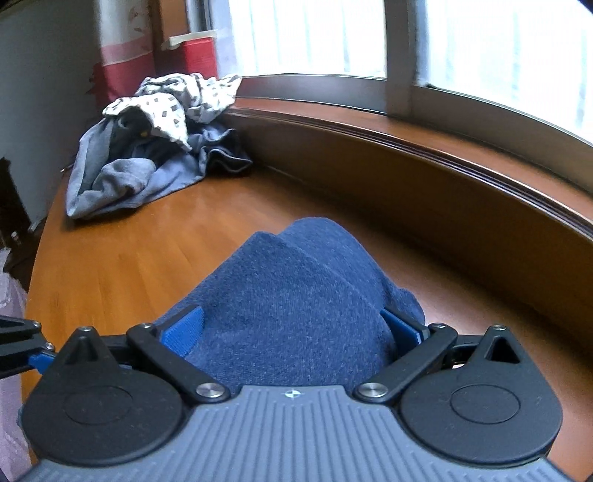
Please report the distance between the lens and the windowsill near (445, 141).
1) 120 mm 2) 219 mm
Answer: 2) 219 mm
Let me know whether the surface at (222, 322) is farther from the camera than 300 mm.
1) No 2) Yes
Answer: 1) No
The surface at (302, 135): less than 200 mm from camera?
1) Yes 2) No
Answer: 2) No
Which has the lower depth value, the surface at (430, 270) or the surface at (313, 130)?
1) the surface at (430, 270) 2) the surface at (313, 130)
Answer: 1) the surface at (430, 270)
